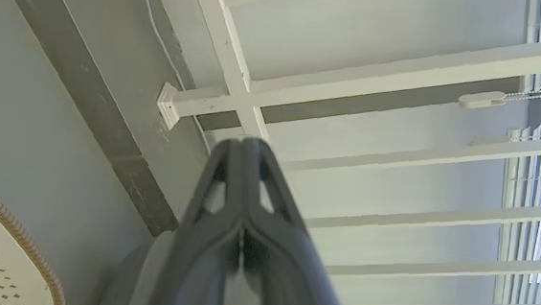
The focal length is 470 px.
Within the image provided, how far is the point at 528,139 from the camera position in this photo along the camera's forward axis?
1.02 meters

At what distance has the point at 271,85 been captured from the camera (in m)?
0.88

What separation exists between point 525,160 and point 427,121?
217 mm

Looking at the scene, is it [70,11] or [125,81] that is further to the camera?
[125,81]

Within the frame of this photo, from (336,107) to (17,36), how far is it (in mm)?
699

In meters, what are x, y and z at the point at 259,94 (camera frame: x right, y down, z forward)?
(-0.019, -0.109, 0.871)

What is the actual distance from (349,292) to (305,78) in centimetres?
81.1

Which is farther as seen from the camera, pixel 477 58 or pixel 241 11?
pixel 241 11

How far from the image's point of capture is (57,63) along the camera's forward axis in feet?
2.28

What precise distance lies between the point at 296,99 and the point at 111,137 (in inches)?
13.52

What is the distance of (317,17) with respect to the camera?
3.337 ft

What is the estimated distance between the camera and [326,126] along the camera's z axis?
1155mm

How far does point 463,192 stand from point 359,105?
1.191 feet

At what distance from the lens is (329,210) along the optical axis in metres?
1.31

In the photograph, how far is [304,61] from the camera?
3.581ft

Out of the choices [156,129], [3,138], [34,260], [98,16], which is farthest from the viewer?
[156,129]

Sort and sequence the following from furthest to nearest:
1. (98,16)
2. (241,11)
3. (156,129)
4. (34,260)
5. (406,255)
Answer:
(406,255)
(241,11)
(156,129)
(98,16)
(34,260)

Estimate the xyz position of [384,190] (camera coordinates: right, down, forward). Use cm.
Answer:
(29.6, 9.7, 126.2)

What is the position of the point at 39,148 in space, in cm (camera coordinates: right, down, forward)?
(-34.1, -0.6, 66.4)

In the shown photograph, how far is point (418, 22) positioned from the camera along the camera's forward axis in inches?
39.56

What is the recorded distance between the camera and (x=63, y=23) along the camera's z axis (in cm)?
65.0

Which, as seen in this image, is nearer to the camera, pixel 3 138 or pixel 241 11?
pixel 3 138

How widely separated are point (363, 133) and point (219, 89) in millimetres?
416
